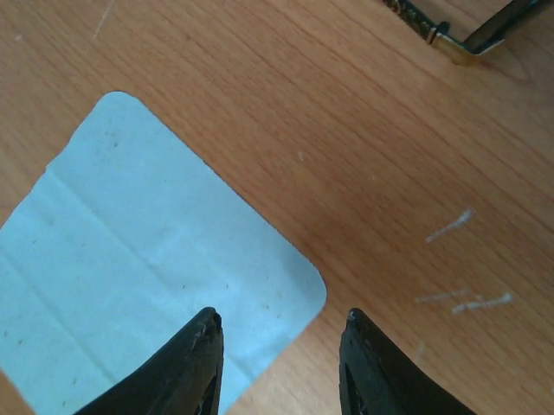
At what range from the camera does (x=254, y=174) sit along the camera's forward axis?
14.1 cm

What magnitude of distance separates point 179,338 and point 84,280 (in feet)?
0.347

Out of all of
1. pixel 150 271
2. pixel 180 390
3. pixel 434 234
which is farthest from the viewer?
pixel 150 271

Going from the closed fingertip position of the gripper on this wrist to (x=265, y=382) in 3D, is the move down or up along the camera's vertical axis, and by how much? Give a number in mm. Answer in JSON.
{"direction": "down", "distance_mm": 39}

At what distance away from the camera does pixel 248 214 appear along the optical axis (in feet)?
0.460

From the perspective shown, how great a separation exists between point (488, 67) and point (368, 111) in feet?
0.151

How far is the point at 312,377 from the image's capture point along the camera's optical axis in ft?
0.436

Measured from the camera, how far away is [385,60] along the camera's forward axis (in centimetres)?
13.2

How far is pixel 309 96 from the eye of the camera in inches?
5.41

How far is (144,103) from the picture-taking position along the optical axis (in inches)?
5.98

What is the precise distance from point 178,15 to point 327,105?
8.0 cm

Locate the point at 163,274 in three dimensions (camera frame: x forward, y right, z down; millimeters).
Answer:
(147, -49, 30)

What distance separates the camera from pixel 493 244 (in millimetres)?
122

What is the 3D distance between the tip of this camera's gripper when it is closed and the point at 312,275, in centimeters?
4.1

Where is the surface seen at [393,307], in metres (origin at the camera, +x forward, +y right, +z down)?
(0.128, 0.044, 0.039)

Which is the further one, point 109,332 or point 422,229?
point 109,332

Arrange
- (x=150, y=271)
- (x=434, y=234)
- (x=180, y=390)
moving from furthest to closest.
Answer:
(x=150, y=271)
(x=434, y=234)
(x=180, y=390)

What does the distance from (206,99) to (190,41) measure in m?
0.028

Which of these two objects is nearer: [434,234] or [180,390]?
[180,390]

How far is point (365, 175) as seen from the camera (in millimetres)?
132

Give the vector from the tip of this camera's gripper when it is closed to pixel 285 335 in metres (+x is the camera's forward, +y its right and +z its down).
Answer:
(0.040, 0.002, 0.020)

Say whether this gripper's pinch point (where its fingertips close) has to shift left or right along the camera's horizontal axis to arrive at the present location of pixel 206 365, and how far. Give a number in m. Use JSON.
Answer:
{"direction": "left", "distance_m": 0.018}

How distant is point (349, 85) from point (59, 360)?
0.583ft

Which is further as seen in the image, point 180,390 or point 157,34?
point 157,34

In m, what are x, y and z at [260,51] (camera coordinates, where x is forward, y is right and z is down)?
(0.142, -0.007, -0.065)

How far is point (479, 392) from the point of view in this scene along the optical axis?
0.121m

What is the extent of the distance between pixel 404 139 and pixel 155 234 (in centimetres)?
11.1
